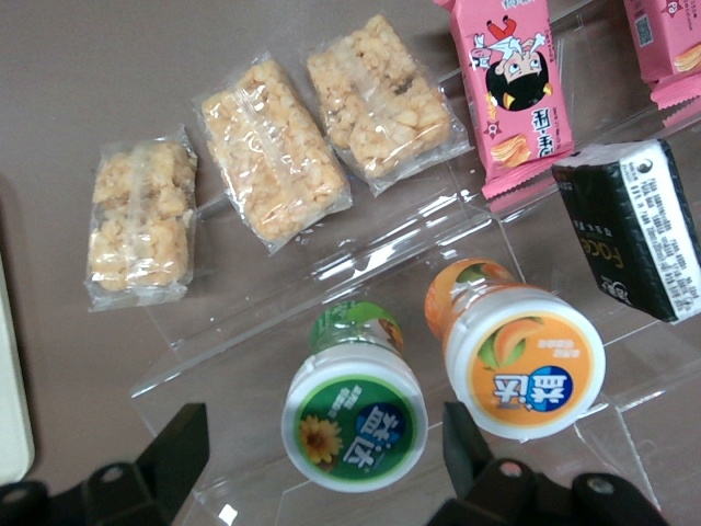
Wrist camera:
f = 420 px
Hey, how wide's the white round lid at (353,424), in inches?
about 2.1 in

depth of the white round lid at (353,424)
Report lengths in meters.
about 0.153 m

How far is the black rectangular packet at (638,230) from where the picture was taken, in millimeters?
about 167 mm

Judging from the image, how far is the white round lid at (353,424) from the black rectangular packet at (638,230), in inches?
about 5.3 in

